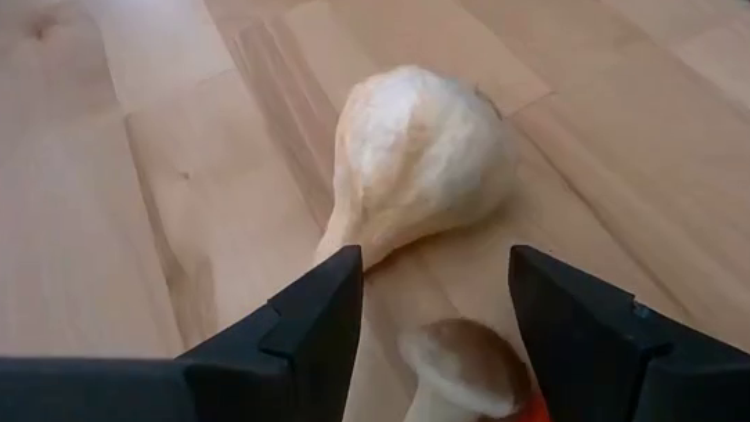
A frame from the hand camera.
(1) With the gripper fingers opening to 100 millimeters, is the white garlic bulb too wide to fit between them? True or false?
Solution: False
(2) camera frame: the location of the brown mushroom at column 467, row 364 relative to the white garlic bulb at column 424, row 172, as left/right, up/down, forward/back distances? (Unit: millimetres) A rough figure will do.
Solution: Right: 10 millimeters, down: 45 millimeters and back: 8 millimeters
